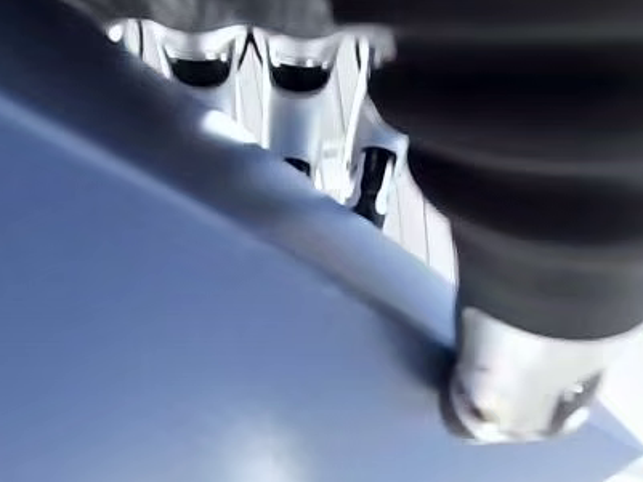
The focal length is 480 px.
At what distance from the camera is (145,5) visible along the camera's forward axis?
2.51 inches

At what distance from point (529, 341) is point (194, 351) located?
51mm

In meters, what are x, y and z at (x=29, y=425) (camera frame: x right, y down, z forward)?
(-0.039, 0.025, 0.061)

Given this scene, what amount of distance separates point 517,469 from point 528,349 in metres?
0.082

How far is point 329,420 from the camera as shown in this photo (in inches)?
3.54

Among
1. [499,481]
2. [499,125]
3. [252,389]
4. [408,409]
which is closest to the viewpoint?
[499,125]

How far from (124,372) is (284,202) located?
35 mm

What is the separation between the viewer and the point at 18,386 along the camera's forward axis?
5.7 centimetres

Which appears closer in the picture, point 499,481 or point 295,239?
point 295,239

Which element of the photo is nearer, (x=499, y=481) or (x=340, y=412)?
(x=340, y=412)

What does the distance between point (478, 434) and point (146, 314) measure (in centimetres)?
7.1

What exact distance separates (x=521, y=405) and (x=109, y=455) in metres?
0.070

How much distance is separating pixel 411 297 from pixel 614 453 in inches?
4.91

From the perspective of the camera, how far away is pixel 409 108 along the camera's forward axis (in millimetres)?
60

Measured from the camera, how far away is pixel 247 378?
0.247 ft

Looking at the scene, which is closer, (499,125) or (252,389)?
(499,125)

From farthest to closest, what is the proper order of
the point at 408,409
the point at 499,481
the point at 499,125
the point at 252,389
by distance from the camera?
the point at 499,481 → the point at 408,409 → the point at 252,389 → the point at 499,125

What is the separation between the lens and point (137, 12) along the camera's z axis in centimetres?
6.5

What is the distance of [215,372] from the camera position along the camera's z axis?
7.2 cm

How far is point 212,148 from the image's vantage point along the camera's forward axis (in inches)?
2.82

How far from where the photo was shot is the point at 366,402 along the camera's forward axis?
0.301ft

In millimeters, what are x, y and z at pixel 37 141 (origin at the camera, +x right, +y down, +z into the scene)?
(-34, -12, 56)

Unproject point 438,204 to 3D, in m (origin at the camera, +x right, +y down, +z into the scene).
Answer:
(0.015, -0.005, 0.067)
